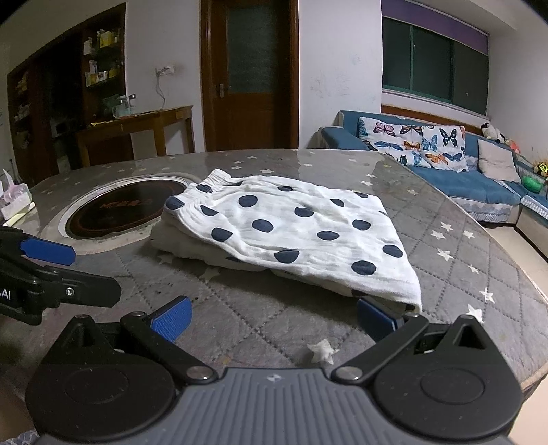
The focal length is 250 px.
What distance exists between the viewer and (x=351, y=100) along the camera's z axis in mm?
2027

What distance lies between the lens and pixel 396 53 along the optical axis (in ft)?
7.430

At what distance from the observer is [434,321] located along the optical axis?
0.606 ft

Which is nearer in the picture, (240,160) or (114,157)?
(240,160)

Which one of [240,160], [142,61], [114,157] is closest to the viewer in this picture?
[240,160]

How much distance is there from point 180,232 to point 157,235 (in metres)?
0.035

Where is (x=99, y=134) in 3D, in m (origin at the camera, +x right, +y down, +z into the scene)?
(-1.279, -0.772, 1.418)

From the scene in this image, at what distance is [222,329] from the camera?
188 millimetres

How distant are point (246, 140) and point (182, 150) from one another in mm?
661

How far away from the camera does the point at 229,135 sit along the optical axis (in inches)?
96.03

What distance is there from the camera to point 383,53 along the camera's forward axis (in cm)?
229.1

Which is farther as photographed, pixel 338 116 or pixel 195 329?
pixel 338 116

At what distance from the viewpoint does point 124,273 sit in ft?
0.775

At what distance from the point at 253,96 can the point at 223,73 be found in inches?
15.33

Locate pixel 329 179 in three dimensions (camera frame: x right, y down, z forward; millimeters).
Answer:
(105, -116, 470)

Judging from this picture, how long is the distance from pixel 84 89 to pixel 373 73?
10.111 feet

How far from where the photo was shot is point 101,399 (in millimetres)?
38
